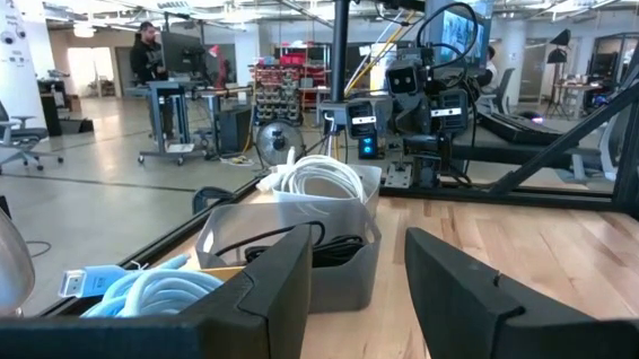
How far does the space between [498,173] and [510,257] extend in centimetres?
27.4

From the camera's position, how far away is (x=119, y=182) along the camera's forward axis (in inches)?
117.65

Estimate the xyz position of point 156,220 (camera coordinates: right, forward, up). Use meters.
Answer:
(-1.044, 2.354, -0.264)

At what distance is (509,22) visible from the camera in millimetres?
3266

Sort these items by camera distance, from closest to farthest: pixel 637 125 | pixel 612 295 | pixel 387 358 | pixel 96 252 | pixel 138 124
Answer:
pixel 387 358
pixel 612 295
pixel 637 125
pixel 96 252
pixel 138 124

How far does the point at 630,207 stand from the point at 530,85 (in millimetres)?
3258

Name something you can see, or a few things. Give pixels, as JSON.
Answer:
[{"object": "white cable", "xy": [323, 180]}]

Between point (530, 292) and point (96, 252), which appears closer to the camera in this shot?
point (530, 292)

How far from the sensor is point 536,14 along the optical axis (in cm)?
324.1

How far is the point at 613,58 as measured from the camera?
123.04 inches

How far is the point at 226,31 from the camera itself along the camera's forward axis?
4038mm

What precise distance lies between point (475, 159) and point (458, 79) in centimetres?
24.3

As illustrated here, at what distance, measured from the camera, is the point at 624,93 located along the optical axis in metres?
0.521

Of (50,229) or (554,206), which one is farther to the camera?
(50,229)

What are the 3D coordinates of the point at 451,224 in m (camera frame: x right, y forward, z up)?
(0.173, 0.476, -0.059)

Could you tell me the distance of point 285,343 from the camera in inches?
2.85

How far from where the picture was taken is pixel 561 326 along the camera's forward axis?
44 millimetres

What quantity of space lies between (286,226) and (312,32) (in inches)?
156.83
